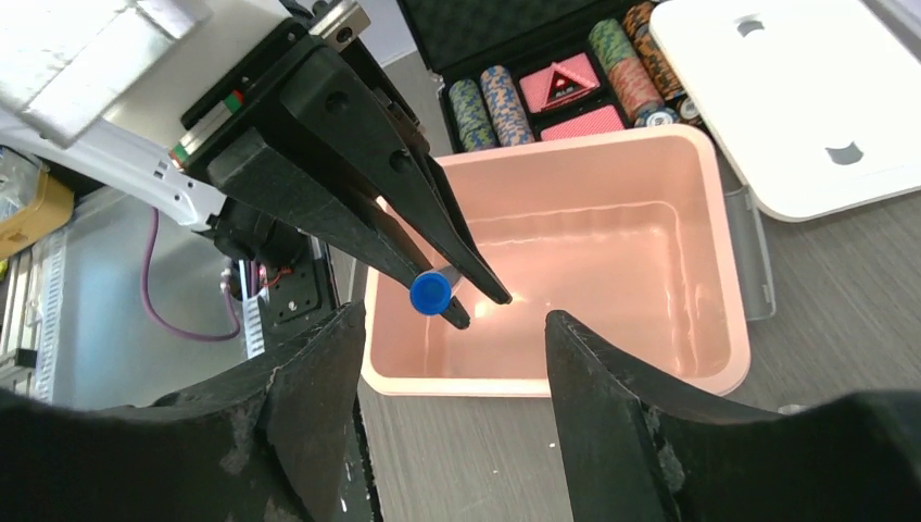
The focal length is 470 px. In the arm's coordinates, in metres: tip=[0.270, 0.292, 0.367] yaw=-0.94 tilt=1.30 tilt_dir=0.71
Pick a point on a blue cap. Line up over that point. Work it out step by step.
Blue cap: pixel (430, 290)
Spot straight below the gripper: (453, 315)
Offset right in the image ≈ -0.005 m
Offset up in the image ≈ 0.008 m
Image right, in the arm's axes = (cos(yaw), sin(yaw)) = (cos(-0.94), sin(-0.94)) = (0.590, -0.808)
Image up, in the arm's axes = (-sin(yaw), cos(yaw)) = (0.808, 0.590)
Move = offset right × image right + offset up × image up = -0.005 × (0.590, -0.808) + 0.008 × (0.808, 0.590) = (0.004, 0.009) m
Target = tip + move = (0.270, 0.292) + (0.004, 0.009) = (0.274, 0.301) m
Distance to move = √(0.004² + 0.009²) = 0.010 m
Lined up before moving (within 0.02 m)? 0.010 < 0.02, so yes
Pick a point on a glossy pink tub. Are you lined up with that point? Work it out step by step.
Glossy pink tub: pixel (596, 211)
Spot straight below the gripper: (453, 315)
Offset right in the image ≈ 0.057 m
Offset up in the image ≈ 0.200 m
Image right, in the arm's axes = (cos(yaw), sin(yaw)) = (cos(-0.94), sin(-0.94)) = (0.590, -0.808)
Image up, in the arm's axes = (-sin(yaw), cos(yaw)) = (0.808, 0.590)
Move = offset right × image right + offset up × image up = 0.057 × (0.590, -0.808) + 0.200 × (0.808, 0.590) = (0.195, 0.072) m
Target = tip + move = (0.270, 0.292) + (0.195, 0.072) = (0.465, 0.364) m
Distance to move = √(0.195² + 0.072²) = 0.208 m
Lined up (within 0.02 m)? 0.208 ≥ 0.02, so no
